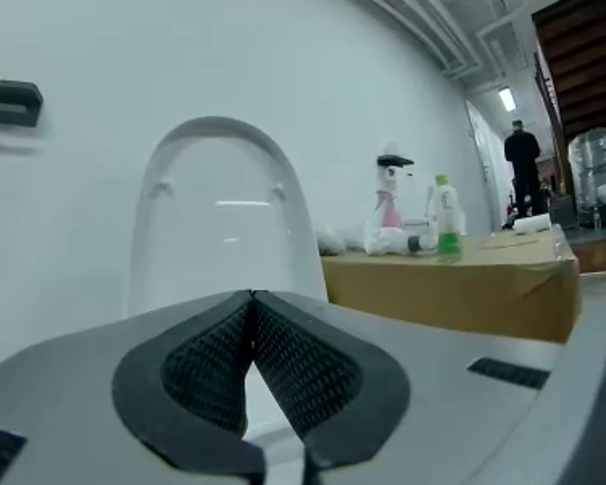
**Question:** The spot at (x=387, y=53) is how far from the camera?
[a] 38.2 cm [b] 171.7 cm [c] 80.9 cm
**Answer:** b

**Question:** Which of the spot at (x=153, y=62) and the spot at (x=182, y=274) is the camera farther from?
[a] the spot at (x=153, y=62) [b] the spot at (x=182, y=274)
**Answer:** a

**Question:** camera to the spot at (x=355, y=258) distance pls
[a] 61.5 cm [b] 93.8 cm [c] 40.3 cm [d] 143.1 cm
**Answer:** a

